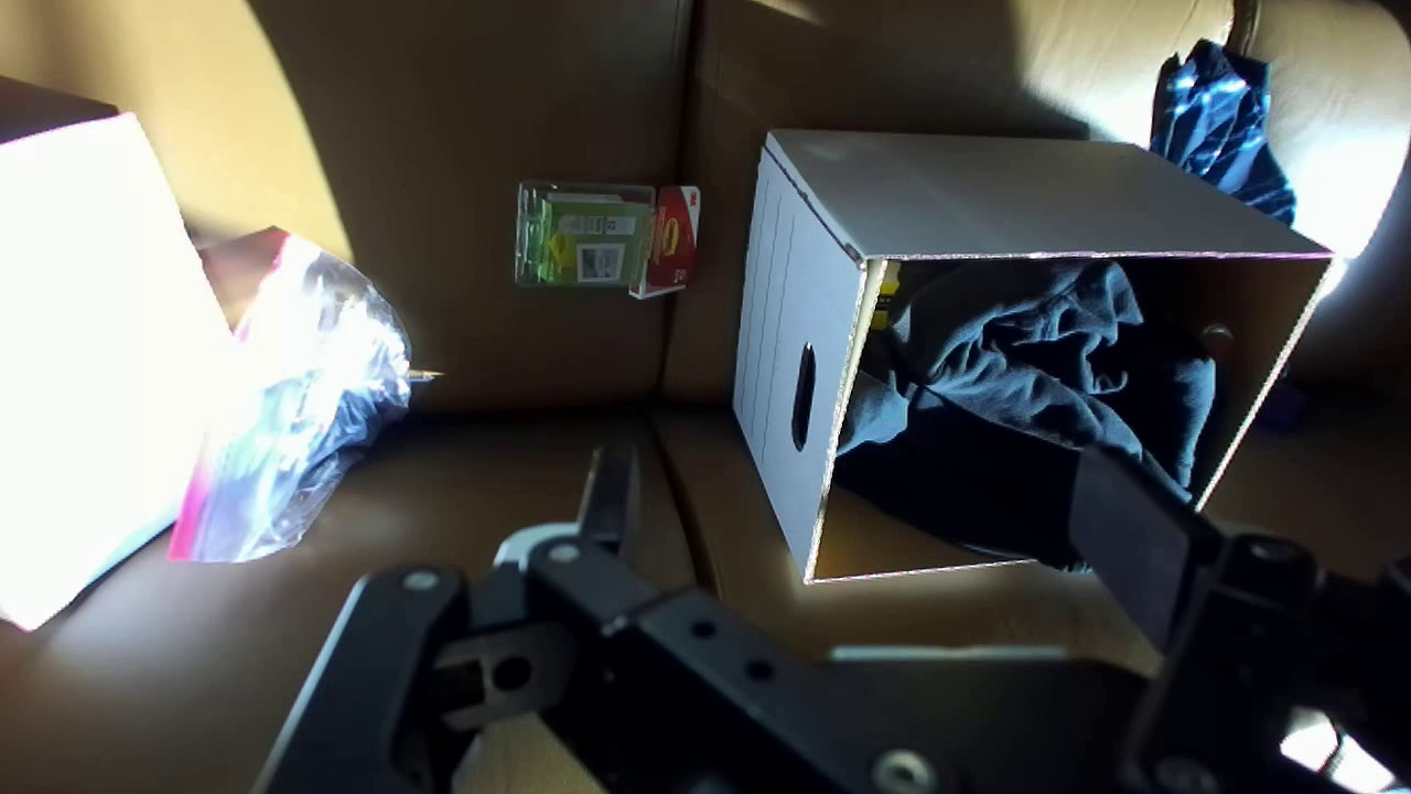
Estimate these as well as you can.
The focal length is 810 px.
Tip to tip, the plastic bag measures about 247 mm.
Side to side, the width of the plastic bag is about 126 mm.
